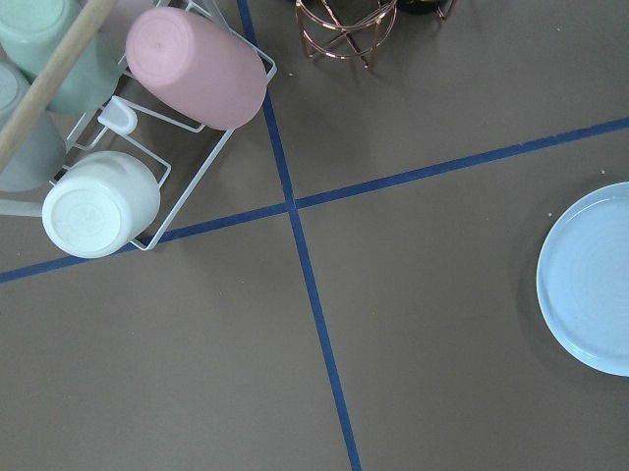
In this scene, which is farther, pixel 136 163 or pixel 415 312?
pixel 415 312

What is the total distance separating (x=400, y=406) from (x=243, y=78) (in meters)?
0.343

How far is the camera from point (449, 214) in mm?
452

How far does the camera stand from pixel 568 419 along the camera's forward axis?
454 mm

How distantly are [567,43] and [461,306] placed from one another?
0.905 feet

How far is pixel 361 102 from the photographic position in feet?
1.484

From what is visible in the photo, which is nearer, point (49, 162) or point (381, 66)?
point (49, 162)

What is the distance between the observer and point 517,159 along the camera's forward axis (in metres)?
0.448

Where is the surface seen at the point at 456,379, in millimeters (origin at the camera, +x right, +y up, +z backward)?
(141, -141, -457)

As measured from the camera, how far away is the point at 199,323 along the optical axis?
0.466 m

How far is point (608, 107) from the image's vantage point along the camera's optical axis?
1.448 ft

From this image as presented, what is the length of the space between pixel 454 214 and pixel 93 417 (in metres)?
0.424

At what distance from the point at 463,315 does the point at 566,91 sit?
0.788 feet

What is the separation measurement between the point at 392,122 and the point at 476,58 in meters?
0.101

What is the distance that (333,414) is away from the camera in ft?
1.519

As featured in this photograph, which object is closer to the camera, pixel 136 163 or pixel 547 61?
pixel 136 163

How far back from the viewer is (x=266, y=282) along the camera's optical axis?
462mm

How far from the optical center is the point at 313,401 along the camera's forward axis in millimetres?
464

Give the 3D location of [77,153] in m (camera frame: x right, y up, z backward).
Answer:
(-0.242, 0.086, -0.464)

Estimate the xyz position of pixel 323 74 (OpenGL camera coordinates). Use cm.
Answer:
(0.9, 16.3, -45.3)

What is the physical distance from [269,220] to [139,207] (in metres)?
0.149
